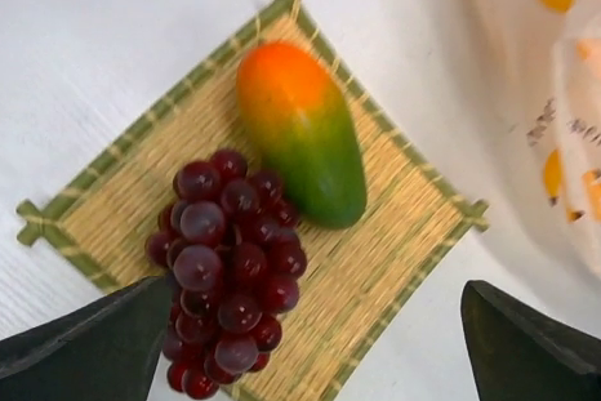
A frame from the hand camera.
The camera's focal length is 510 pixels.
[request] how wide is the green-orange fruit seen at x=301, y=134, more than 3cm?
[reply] Yes.
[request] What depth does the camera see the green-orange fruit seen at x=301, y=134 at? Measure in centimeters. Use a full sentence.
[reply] In this image, the depth of the green-orange fruit seen at x=301, y=134 is roughly 27.6cm.
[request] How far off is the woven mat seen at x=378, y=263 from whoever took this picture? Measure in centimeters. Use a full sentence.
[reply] In camera coordinates, the woven mat seen at x=378, y=263 has a depth of 35.8cm.
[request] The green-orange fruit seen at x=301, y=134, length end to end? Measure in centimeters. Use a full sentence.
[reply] At its longest, the green-orange fruit seen at x=301, y=134 measures roughly 11.7cm.
